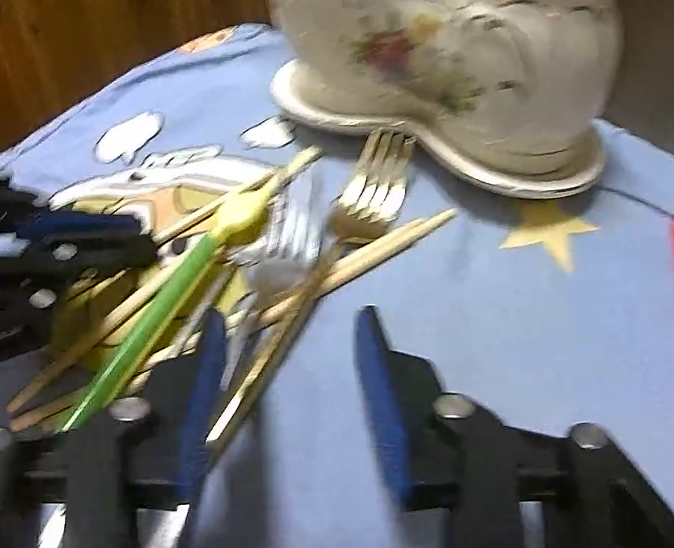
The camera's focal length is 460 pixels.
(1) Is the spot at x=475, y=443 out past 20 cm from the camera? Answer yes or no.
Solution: No
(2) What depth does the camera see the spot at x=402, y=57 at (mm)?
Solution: Around 178 mm.
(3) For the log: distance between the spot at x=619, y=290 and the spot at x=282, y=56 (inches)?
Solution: Roughly 10 in in a straight line.
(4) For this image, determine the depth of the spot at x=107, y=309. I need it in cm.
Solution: It's about 18 cm away.
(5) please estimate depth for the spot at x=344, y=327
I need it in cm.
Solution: Close to 17 cm.
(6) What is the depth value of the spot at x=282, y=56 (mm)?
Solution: About 297 mm.
